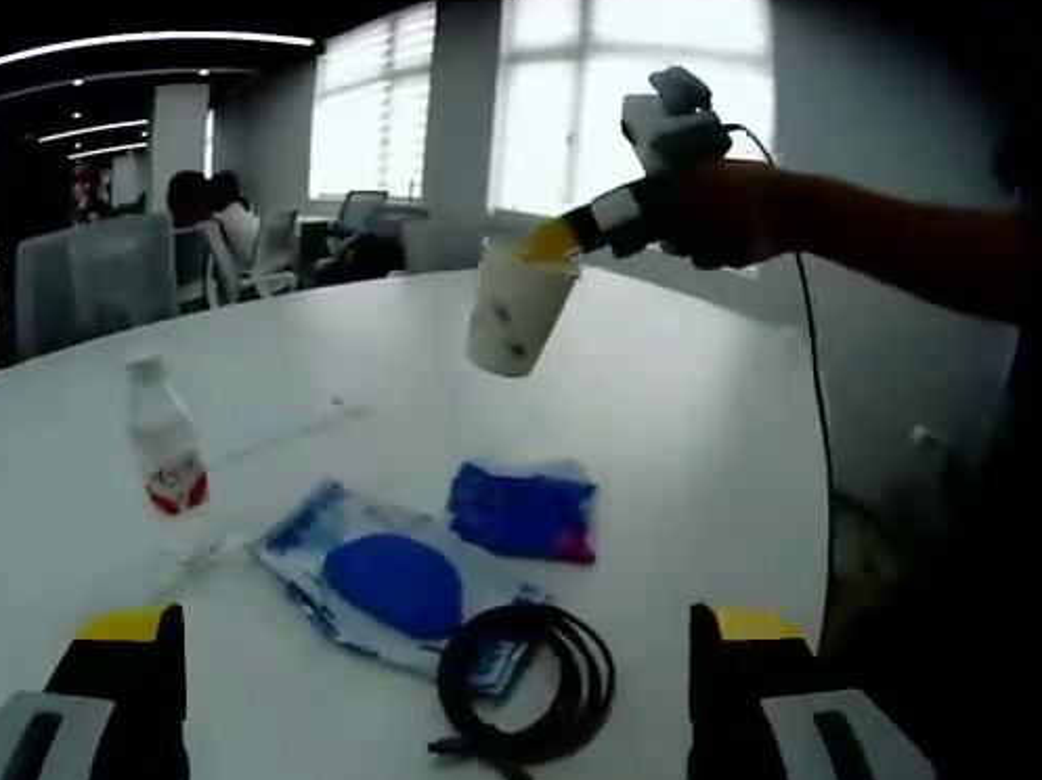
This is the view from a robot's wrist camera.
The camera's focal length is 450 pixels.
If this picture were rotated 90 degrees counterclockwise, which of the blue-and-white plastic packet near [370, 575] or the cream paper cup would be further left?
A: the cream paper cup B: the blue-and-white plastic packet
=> A
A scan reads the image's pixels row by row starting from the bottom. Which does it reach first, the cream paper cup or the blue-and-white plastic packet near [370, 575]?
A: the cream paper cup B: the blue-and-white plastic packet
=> B
